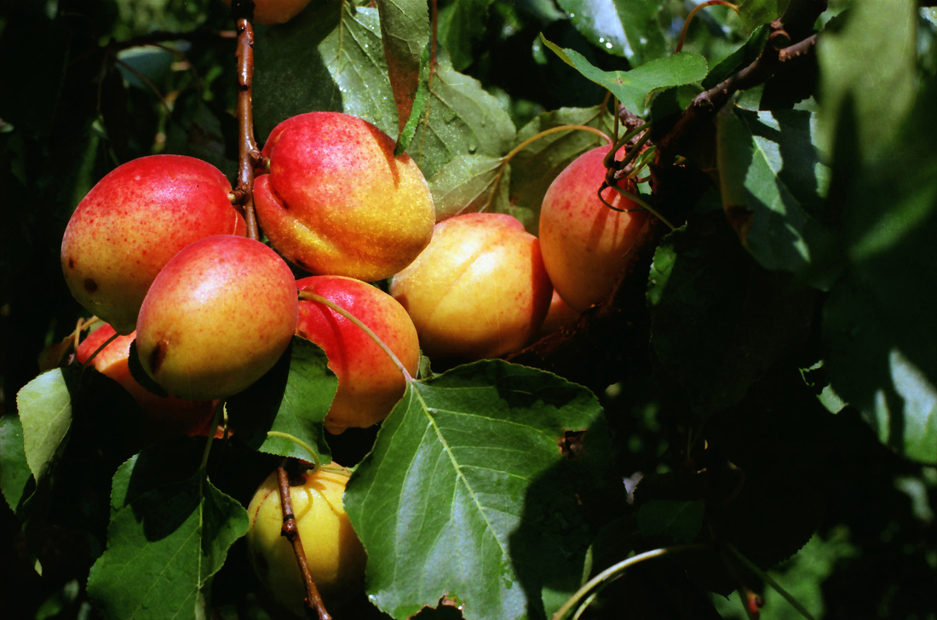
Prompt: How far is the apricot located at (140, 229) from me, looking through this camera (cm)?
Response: 22.6

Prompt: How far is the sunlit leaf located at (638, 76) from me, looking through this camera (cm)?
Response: 22.6

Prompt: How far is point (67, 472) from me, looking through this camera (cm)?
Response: 26.2

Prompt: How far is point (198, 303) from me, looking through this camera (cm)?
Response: 20.8

